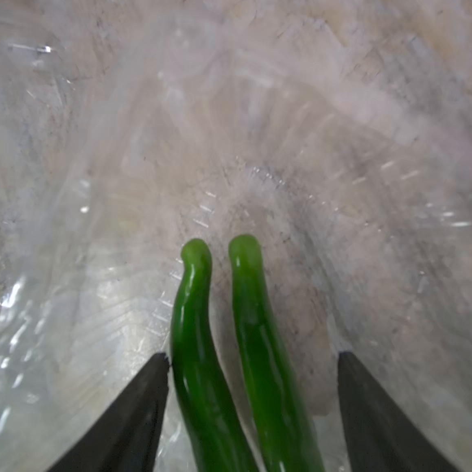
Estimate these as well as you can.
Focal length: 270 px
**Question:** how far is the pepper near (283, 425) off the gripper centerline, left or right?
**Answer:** Something like 10 millimeters to the right.

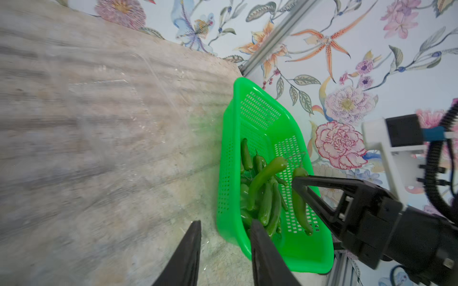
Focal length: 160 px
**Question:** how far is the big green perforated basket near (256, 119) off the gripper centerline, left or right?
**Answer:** Something like 92 millimeters to the right.

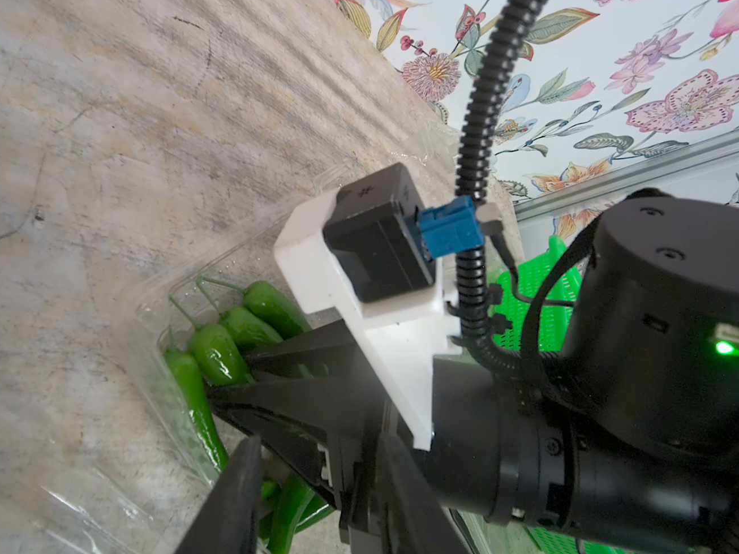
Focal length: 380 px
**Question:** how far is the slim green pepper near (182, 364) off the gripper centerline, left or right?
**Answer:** Something like 66 millimeters to the left.

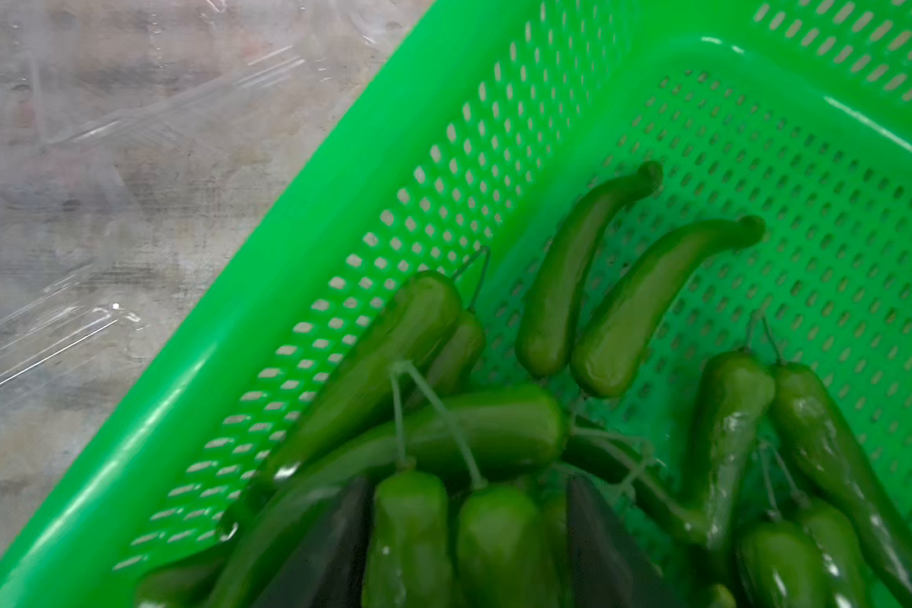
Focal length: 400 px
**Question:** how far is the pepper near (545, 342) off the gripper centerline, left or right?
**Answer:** Something like 28 millimeters to the right.

